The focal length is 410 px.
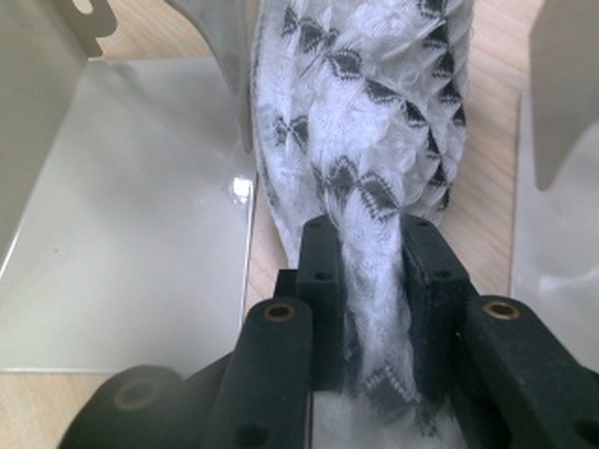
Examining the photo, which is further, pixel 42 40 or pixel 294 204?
pixel 42 40

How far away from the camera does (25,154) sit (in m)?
0.157

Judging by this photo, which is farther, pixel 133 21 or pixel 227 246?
pixel 133 21

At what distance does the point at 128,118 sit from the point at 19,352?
0.313 feet

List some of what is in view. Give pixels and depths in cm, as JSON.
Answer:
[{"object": "cloth", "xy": [358, 122], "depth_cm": 9.4}]

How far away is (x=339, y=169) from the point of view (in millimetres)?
94

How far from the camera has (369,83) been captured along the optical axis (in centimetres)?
9.5

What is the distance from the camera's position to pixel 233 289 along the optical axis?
0.135 meters

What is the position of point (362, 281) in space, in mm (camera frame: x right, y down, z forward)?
(13, 12, 85)

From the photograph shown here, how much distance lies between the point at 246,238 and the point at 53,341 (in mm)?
67

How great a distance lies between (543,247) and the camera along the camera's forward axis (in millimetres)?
131

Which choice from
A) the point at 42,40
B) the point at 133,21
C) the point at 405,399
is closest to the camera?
the point at 405,399

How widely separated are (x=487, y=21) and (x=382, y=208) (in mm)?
155

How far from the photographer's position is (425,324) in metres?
0.076

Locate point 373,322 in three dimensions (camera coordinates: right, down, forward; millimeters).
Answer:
(15, 20, 81)

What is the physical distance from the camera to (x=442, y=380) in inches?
3.07

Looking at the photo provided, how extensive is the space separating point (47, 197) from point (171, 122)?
0.054m

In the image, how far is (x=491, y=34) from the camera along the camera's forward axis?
18.4 centimetres
